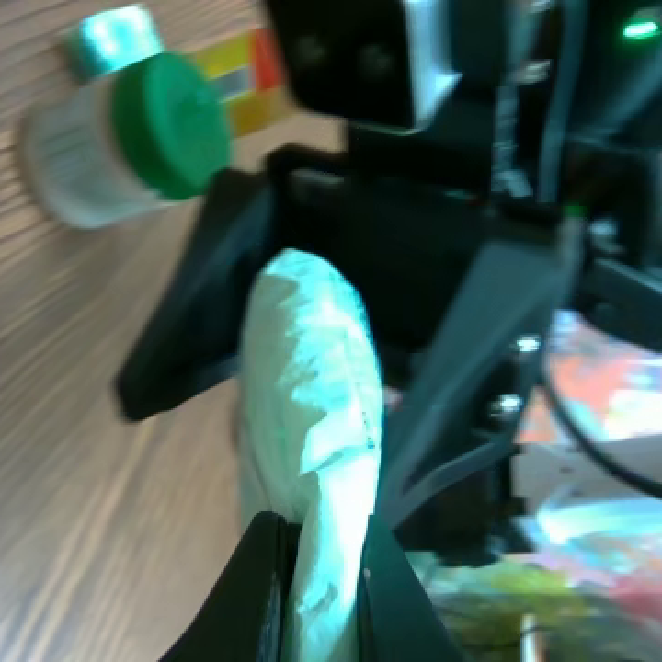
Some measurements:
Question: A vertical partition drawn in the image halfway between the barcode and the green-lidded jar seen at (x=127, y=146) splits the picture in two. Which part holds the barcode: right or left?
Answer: Right.

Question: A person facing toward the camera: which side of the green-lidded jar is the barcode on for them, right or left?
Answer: Left.

